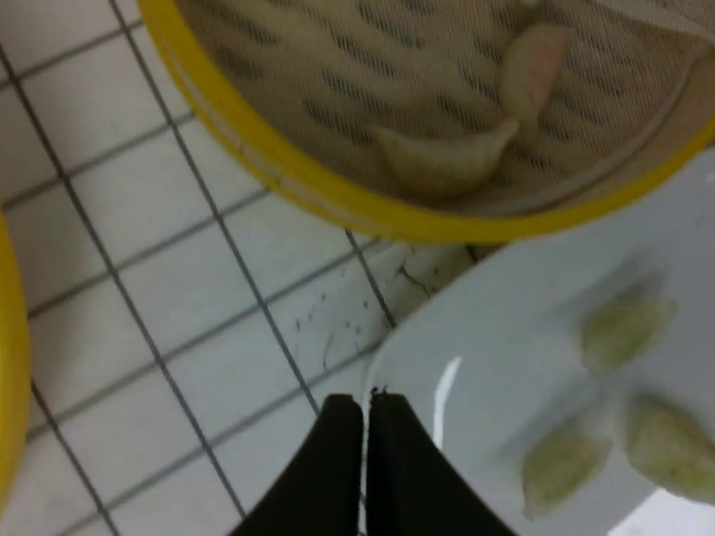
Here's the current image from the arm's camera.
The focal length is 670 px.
The point at (13, 421) appears at a camera distance of 21.0 centimeters.
In camera coordinates, the point at (258, 36) has a depth of 25.2 centimeters.
From the viewpoint of this photo, the point at (190, 500) is 27.7 centimeters away.
Between the point at (655, 507) and the point at (143, 286), the object deeper in the scene is the point at (655, 507).
In camera coordinates, the point at (470, 117) has a depth of 27.2 centimeters.
From the viewpoint of this photo, the point at (248, 351) is 28.3 centimeters away.
